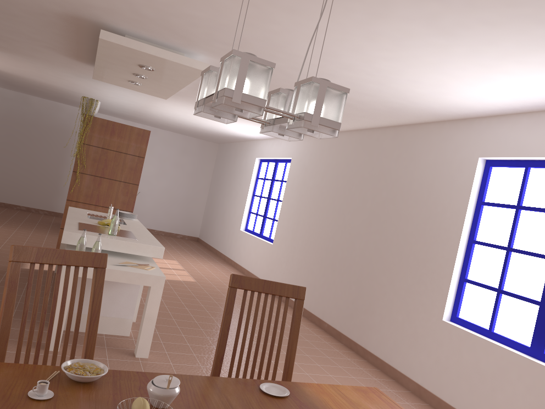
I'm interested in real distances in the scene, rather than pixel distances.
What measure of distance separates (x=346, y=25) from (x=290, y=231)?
4.72m

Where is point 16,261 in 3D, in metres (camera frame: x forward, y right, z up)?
(1.64, -0.86, -0.19)

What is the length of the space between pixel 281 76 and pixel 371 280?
2.37 metres

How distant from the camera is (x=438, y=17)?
2501 millimetres

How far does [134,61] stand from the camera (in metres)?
4.42

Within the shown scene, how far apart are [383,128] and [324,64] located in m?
2.08

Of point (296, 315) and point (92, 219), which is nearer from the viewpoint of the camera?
point (296, 315)

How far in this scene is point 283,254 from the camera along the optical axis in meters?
7.42

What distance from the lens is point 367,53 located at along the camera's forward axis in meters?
3.27

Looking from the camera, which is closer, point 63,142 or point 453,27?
point 453,27

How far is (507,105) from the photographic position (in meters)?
3.74

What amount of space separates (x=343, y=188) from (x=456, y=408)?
299 centimetres

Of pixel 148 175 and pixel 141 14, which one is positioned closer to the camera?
pixel 141 14

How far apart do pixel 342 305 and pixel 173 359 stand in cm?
240

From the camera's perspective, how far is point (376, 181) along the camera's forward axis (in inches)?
218

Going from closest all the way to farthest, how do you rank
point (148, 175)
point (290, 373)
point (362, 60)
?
point (290, 373) → point (362, 60) → point (148, 175)

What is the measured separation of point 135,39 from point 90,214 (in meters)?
2.33

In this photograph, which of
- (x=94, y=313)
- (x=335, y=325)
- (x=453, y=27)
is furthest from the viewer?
(x=335, y=325)

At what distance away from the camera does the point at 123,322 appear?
163 inches

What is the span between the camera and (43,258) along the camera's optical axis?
67.1 inches

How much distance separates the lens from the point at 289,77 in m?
4.35

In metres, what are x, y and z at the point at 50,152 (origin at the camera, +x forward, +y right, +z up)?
(10.84, -4.92, 1.15)

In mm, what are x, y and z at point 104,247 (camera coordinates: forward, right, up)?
(4030, -1386, -356)
